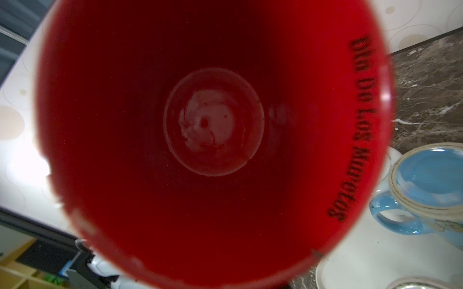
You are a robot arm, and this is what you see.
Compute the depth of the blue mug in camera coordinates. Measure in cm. 17.8
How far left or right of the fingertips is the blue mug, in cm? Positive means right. +20.9
